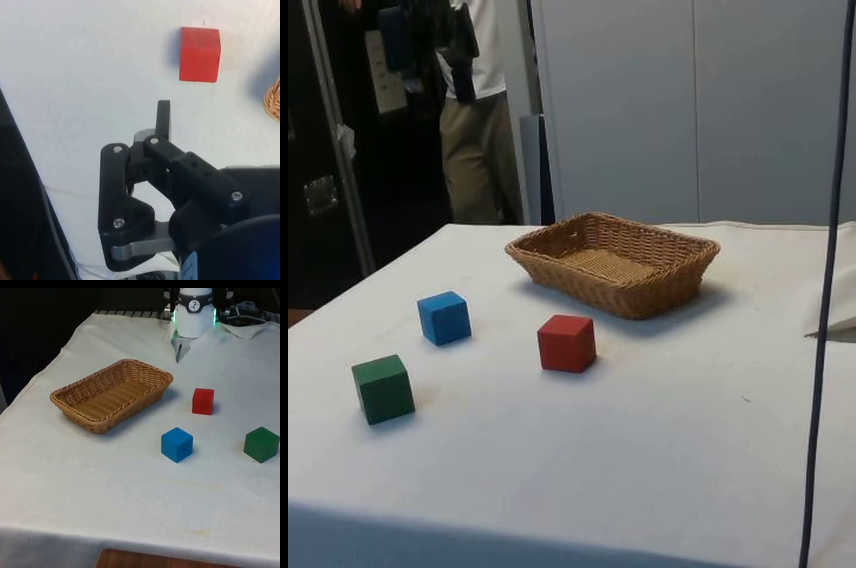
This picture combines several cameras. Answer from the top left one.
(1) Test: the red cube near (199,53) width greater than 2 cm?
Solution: Yes.
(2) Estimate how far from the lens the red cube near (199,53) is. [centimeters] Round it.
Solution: 49 cm or so.
